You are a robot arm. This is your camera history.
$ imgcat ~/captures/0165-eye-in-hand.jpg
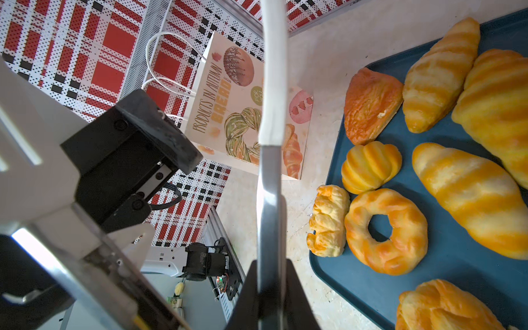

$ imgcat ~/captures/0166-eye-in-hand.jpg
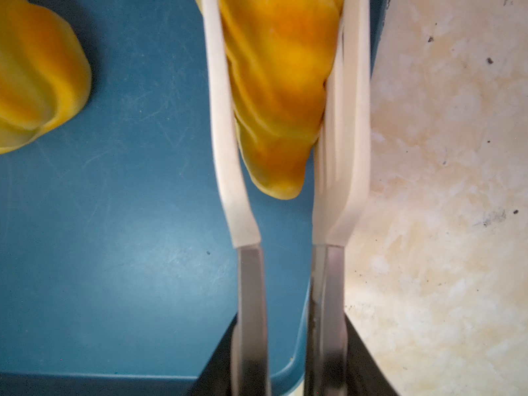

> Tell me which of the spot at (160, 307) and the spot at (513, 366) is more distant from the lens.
The spot at (513, 366).
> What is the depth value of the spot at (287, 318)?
17cm.
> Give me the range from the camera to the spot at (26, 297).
16cm.
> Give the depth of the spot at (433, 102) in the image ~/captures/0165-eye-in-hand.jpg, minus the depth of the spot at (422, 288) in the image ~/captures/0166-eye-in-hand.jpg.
6cm.
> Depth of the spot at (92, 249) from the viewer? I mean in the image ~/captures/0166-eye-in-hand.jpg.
15cm.
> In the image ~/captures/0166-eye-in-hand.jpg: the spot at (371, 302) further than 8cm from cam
Yes.
